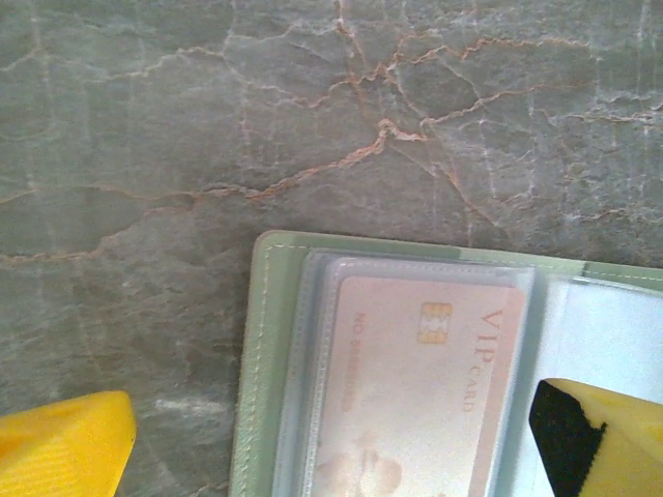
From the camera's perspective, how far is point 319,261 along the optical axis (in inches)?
4.45

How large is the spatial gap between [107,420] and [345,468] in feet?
0.224

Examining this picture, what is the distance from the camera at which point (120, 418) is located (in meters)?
0.090

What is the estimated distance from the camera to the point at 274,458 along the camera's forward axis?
11.8cm

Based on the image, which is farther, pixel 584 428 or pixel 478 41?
pixel 478 41

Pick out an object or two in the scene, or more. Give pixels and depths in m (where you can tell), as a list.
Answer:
- pinkish credit card (414, 393): 0.120 m
- clear sleeve (312, 353)

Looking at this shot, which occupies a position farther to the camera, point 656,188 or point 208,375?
point 656,188

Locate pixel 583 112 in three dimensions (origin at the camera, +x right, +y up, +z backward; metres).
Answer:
(0.079, 0.042, -0.123)

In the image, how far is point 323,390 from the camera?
4.66 inches

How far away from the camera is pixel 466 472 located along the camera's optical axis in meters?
0.125

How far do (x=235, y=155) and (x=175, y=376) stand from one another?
2.40 inches

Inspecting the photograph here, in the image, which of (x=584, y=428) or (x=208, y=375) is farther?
(x=208, y=375)

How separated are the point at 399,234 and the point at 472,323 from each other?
0.113 ft

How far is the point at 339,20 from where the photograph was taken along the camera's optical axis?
0.105m

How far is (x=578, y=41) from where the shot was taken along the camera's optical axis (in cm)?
12.0

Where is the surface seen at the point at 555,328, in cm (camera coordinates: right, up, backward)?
(7.1, -2.5, -12.6)

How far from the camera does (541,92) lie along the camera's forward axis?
0.392 ft

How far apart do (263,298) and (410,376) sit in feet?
0.161
